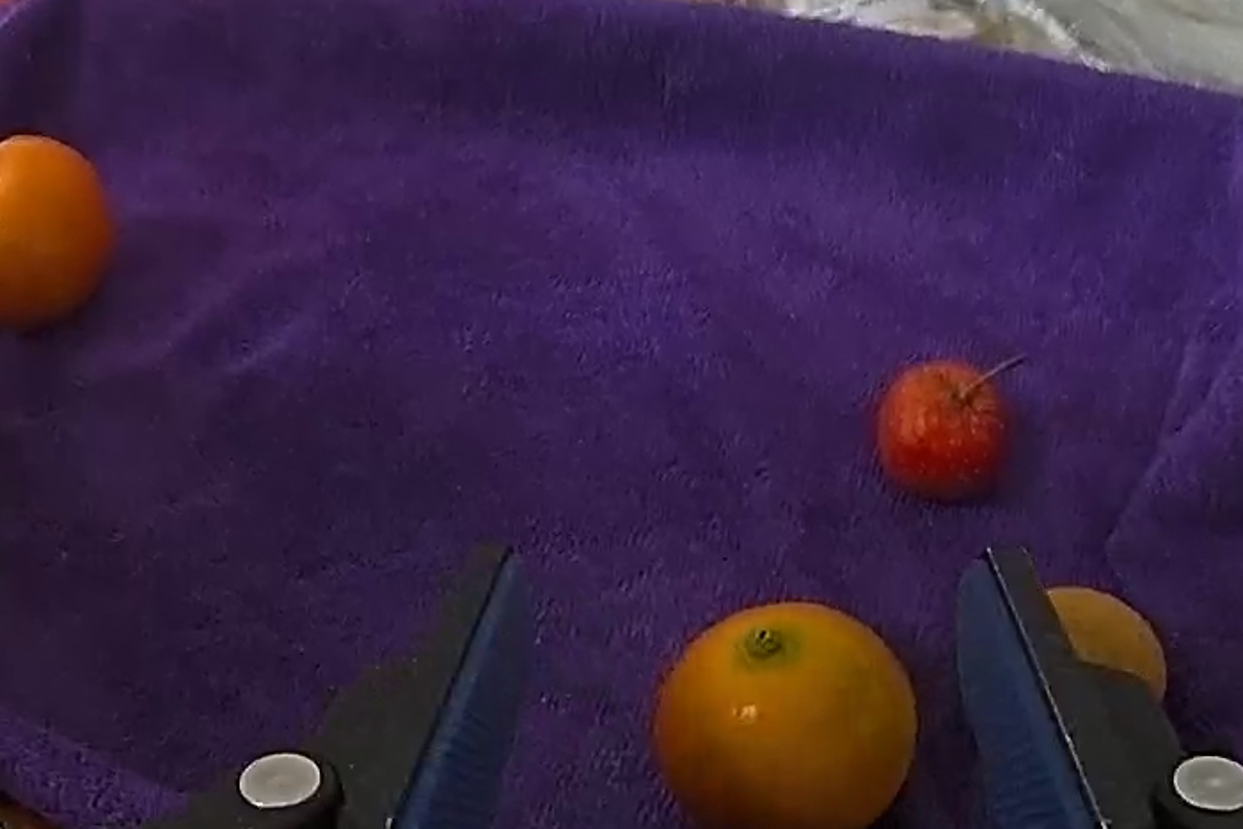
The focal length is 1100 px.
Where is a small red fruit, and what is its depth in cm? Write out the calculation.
Pixel: (940, 426)
Edge pixels: (950, 361), (950, 501)
Size in the image = 501 - 361 = 140 px
Real size ≈ 2.3 cm
Distance from the camera = focal length × real size / size in the image = 1100 × 2.3 / 140 = 18.1 cm
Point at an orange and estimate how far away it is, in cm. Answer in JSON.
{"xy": [782, 721], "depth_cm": 12.1}
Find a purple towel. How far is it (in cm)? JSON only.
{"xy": [549, 242], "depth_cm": 23.2}
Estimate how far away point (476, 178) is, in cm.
24.9
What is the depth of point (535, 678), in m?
0.154
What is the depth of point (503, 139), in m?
0.259
